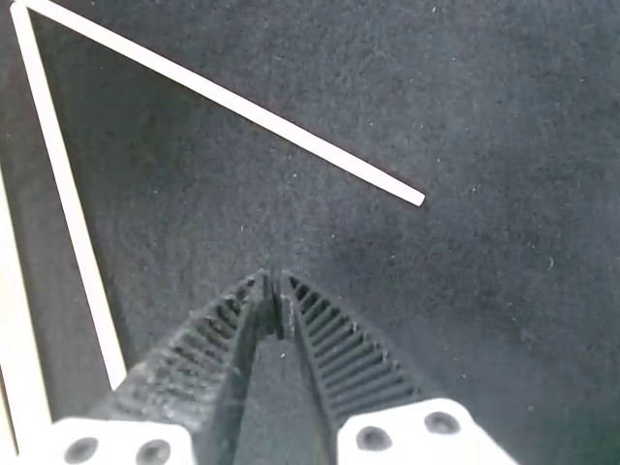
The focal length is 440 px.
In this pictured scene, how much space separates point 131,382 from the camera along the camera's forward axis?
92mm

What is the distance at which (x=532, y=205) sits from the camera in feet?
0.538

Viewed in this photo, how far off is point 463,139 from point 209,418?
0.436ft

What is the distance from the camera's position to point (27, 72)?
0.170 metres

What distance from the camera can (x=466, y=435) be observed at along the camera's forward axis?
0.078 meters

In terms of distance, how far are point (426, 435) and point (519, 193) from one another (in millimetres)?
115

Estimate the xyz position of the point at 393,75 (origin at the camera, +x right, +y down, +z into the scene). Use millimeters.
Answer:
(34, -57, 168)

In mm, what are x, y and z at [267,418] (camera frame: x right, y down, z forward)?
(-13, 70, 161)

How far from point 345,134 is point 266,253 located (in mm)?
54

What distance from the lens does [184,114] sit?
0.551 ft

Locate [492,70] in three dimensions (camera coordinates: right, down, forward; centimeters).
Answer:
(7.1, -5.9, 16.7)

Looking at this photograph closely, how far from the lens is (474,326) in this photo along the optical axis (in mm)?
162

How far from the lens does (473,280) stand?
16.3 cm

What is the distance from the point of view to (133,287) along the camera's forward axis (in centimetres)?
16.4

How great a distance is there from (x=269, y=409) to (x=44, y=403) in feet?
0.272

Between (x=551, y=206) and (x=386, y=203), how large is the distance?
0.200 ft

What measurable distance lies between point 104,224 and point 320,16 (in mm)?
114

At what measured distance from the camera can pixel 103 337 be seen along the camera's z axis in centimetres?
16.3
